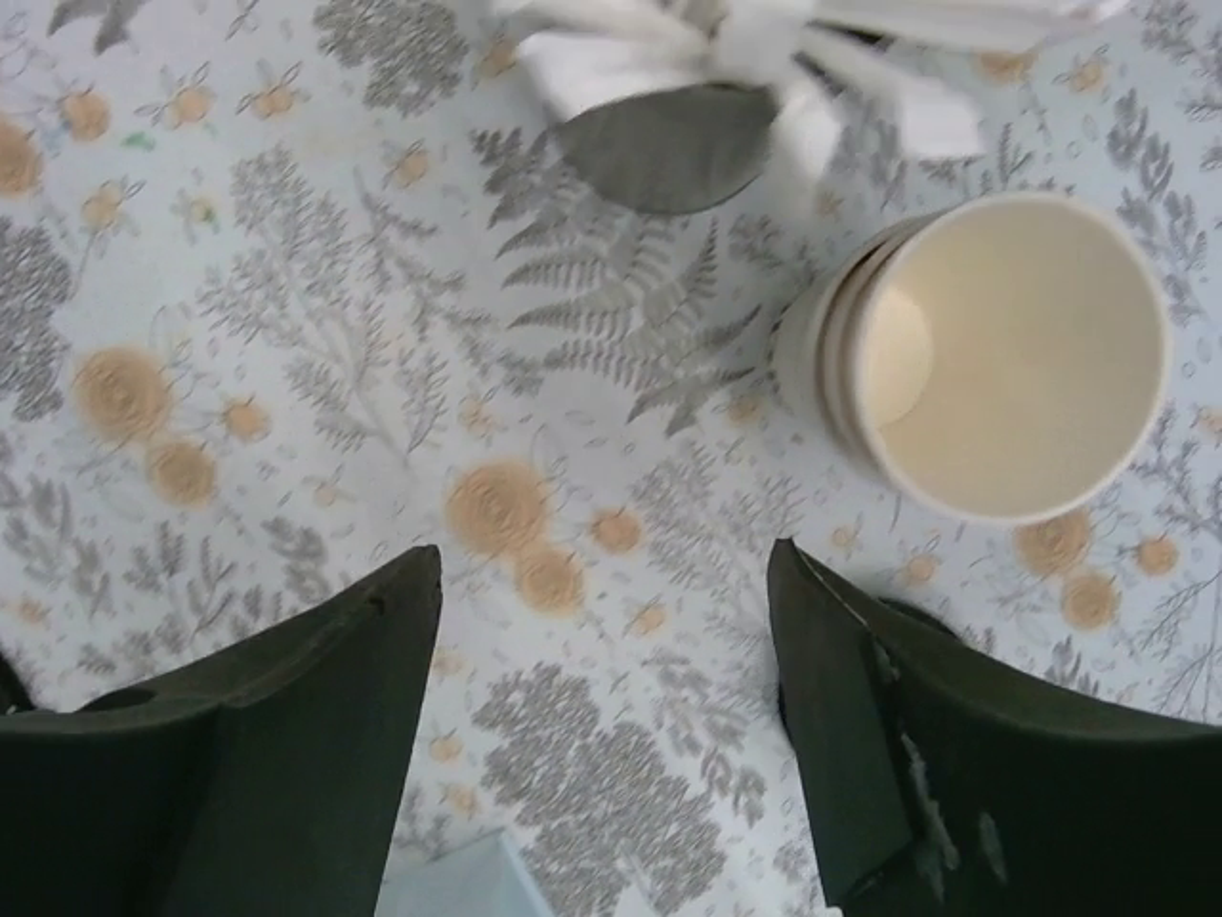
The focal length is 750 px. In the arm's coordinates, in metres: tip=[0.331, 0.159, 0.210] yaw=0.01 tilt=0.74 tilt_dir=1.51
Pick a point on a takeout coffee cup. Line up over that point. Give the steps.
Takeout coffee cup: pixel (982, 354)
Going straight down, the gripper lands at: (584, 453)
Offset right in the picture: about 0.138 m
Offset up in the picture: about 0.044 m
Picture right, in the arm's axes = (cos(yaw), sin(yaw)) = (cos(0.01), sin(0.01)) = (1.000, 0.010)
Picture up, in the arm's axes = (-sin(yaw), cos(yaw)) = (-0.010, 1.000)
Move = offset right * picture right + offset up * picture up = 0.138 * (1.000, 0.010) + 0.044 * (-0.010, 1.000) = (0.138, 0.045) m
New position = tip + move = (0.331, 0.159) + (0.138, 0.045) = (0.469, 0.204) m
Distance to move = sqrt(0.138^2 + 0.045^2) = 0.145 m
Lined up already (within 0.02 m)? 0.145 >= 0.02, so no
